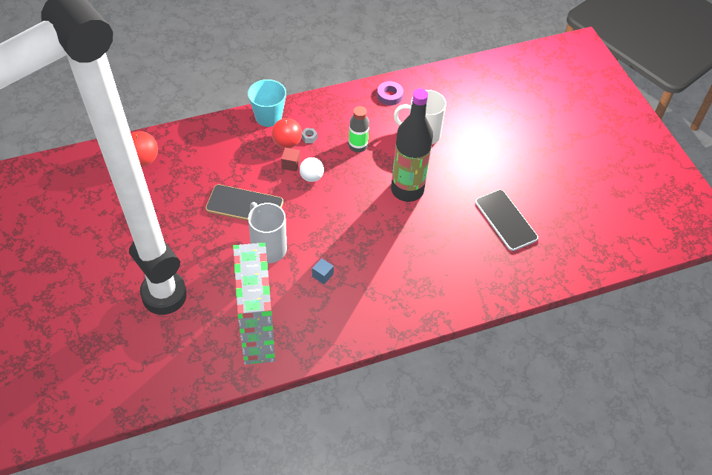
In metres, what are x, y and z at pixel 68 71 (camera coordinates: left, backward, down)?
(1.035, -3.209, -0.597)

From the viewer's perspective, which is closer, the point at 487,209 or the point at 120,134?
the point at 120,134

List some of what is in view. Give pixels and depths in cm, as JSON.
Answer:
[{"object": "bottle", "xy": [358, 130], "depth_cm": 201.8}, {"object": "phone", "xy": [236, 201], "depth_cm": 197.2}]

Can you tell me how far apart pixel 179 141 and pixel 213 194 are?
18.7cm

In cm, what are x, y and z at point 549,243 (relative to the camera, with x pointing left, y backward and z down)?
(-42.3, -195.0, 1.2)

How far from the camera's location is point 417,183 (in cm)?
195.5

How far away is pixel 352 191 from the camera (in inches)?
79.20

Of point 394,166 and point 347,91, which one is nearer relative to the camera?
point 394,166

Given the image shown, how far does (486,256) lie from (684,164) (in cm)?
56.6

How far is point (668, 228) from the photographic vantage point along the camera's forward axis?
6.517ft

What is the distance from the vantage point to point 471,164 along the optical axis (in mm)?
2073

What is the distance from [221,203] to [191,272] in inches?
7.18

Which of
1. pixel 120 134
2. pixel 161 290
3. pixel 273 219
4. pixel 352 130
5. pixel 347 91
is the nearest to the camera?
pixel 120 134

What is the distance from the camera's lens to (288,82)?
10.563ft

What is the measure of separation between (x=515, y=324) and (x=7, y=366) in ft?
4.88

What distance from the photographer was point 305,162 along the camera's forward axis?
1989 millimetres

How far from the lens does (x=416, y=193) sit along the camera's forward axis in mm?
1982

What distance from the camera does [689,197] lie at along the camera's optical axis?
204.1cm
